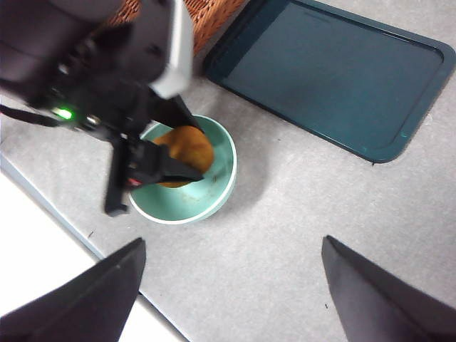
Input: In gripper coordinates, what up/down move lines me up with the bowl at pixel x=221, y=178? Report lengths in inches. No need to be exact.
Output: Shift 3in down.
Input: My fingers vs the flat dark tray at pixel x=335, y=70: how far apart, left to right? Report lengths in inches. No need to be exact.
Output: I'd say 5in to the right.
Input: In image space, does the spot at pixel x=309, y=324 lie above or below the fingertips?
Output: The spot at pixel x=309, y=324 appears below the fingertips in the picture.
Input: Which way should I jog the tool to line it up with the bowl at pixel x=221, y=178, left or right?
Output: Left.
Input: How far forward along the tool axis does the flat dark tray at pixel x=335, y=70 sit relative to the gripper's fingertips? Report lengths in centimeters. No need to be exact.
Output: Roughly 30cm ahead of the tips.
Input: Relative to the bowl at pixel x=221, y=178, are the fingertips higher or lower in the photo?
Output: In the photo, the fingertips appear lower than the bowl at pixel x=221, y=178.
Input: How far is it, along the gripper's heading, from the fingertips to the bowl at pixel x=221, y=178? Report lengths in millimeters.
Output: 227mm forward.
